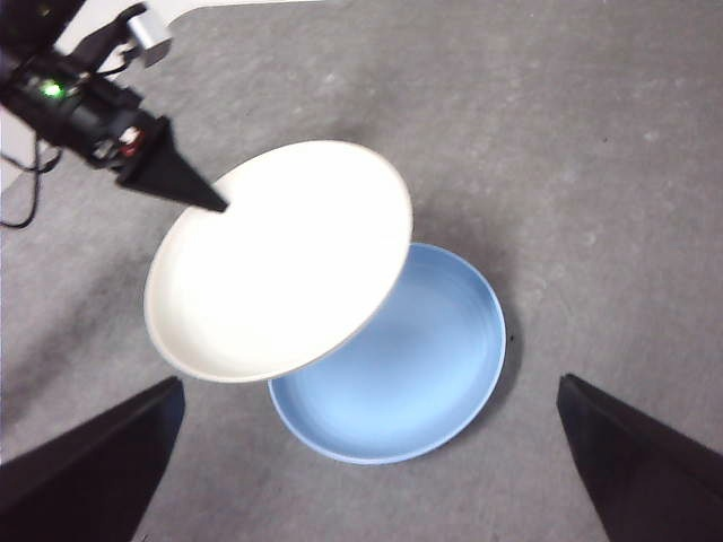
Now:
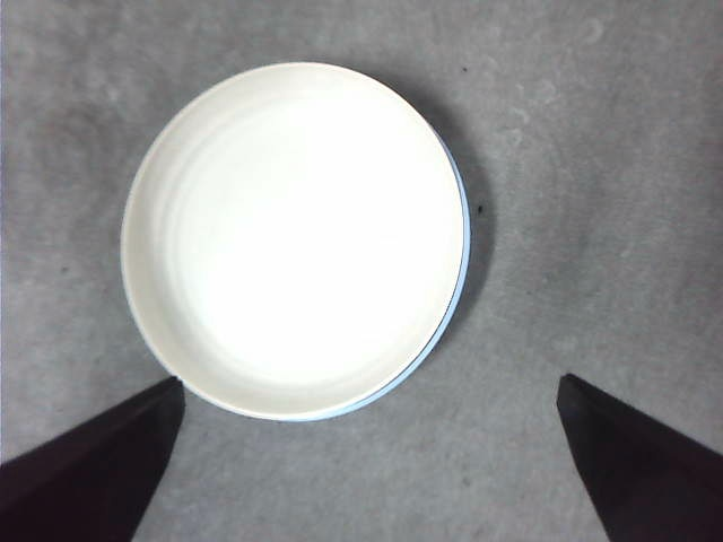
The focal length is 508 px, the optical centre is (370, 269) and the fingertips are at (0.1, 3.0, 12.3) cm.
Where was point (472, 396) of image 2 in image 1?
[503, 470]
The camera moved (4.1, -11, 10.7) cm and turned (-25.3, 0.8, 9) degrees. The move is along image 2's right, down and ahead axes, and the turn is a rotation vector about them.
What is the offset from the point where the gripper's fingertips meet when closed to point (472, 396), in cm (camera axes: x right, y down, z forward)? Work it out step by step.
Match in image 1: (503, 470)
Lens distortion: small
Without the rotation = (503, 470) rotated by (25.3, -0.8, -9) degrees = (498, 216)
Parallax in y = 216 - 396 = -180 px
Pixels from centre = 216 - 269 = -53 px
Depth = (focal length * move down - pixels from centre * move ahead) / parallax = (508 * (-11) - (-53) * 10.7) / (-180) = (-5588 - (-567.1)) / (-180) = -5020.9 / (-180) = 27.9 cm
Right of the camera = (x - centre x) * depth / focal length = (472 - 370) * 27.9 / 508 = 5.6 cm
Down from the camera = (y - centre y) * depth / focal length = (396 - 269) * 27.9 / 508 = 7.0 cm
Offset = (right, down, depth) - fingertips = (5.6, 7.0, 27.9) - (0.1, 3.0, 12.3) = (5.5, 4.0, 15.6) cm
Between the fingers? no
